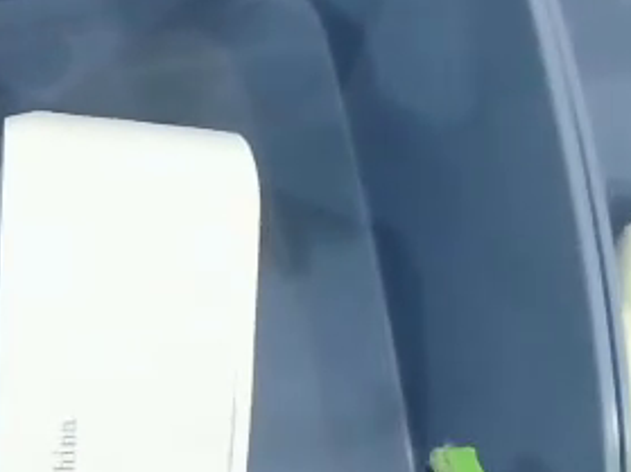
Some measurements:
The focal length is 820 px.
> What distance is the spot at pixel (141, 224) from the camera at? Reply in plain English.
In camera coordinates, the spot at pixel (141, 224) has a depth of 14.0 centimetres.
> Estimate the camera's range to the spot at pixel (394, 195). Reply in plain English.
Looking through the camera, the spot at pixel (394, 195) is about 22.4 centimetres away.
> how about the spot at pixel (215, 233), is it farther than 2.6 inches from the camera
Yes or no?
yes
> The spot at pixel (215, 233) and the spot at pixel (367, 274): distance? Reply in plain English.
The spot at pixel (215, 233) and the spot at pixel (367, 274) sit about 9.8 centimetres from each other.
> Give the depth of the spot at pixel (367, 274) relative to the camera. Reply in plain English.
In this image, the depth of the spot at pixel (367, 274) is roughly 23.9 centimetres.
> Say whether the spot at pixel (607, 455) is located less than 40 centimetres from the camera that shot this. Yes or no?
yes
